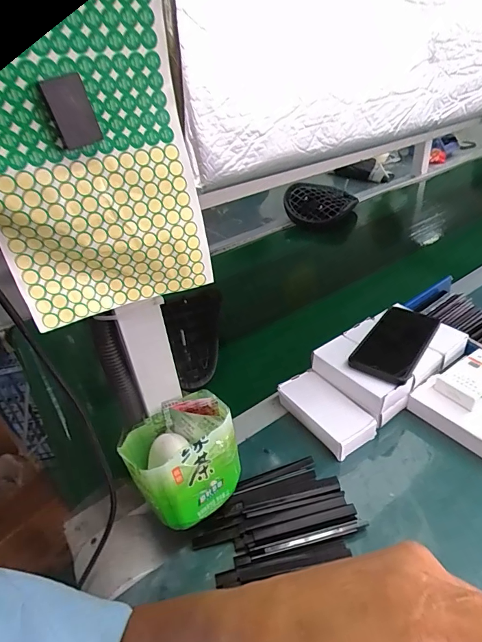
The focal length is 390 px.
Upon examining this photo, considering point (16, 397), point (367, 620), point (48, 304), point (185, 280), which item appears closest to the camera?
point (367, 620)

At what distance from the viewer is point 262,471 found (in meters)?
0.483

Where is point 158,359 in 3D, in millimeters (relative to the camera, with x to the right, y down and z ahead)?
(-81, 38, 384)

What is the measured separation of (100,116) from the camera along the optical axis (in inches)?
10.44

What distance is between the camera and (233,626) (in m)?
0.171

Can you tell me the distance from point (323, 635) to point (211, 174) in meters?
0.327

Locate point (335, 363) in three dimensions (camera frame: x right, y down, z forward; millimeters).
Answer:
(132, 60, 546)

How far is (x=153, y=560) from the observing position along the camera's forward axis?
1.357 feet

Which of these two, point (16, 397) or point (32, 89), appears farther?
point (16, 397)

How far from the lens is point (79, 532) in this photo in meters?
0.444

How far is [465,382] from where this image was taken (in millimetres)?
514

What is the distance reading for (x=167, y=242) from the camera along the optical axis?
31.2cm

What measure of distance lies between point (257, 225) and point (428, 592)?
1192 mm

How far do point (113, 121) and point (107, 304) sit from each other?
0.135 meters

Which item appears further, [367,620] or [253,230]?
[253,230]

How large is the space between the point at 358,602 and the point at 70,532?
406mm

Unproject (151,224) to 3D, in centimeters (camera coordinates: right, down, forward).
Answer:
(-6.9, -7.5, 30.3)

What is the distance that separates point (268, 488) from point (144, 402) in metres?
0.181

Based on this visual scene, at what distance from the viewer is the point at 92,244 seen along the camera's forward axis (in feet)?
0.945

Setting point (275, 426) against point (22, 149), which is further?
point (275, 426)

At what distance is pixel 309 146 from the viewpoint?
0.403 m

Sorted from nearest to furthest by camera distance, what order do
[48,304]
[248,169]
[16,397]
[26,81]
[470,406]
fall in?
[26,81] < [48,304] < [248,169] < [470,406] < [16,397]

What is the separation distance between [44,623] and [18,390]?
1267mm
